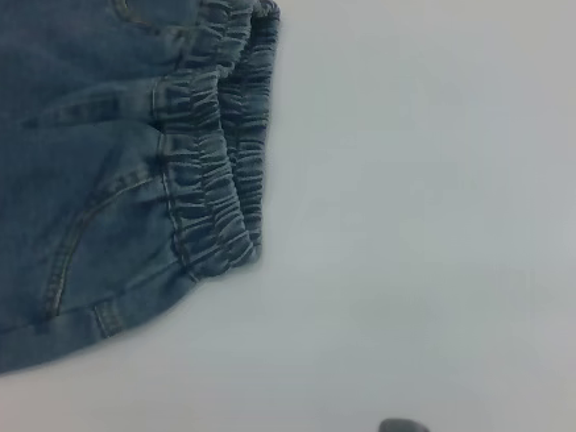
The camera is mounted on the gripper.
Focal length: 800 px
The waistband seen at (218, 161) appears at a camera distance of 0.507 m.
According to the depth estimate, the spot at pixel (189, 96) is 0.542 m from the camera.
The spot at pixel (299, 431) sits 0.414 m from the camera.
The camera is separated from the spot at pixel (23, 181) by 0.518 m.
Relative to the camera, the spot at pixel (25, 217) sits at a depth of 0.503 m.
